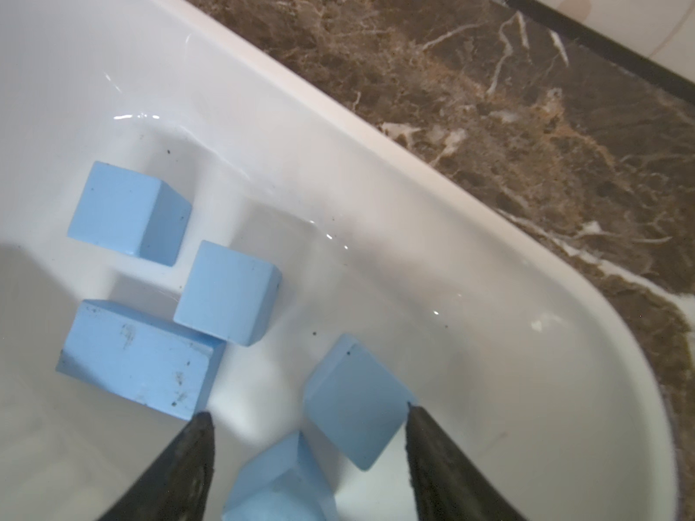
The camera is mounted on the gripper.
Getting the TCP in line with the light blue cube at (132, 214) takes seven centimetres left and five centimetres up.
Measured against the claw, the blue brick at (280, 489) lies left.
Compared with the jaws, the white tray at (37, 87) is off to the left.
Measured along the approach axis, the fingertips are short of the light blue cube at (132, 214) by five centimetres.
